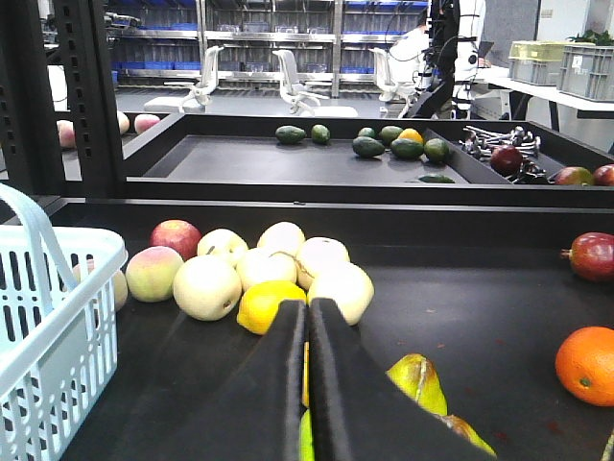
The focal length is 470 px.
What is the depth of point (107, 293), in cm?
46.0
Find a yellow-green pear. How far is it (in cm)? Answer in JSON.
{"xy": [413, 374], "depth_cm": 41.0}
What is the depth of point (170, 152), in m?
1.343
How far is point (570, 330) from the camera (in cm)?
60.6
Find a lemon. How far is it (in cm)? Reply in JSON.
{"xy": [259, 306], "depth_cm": 56.1}
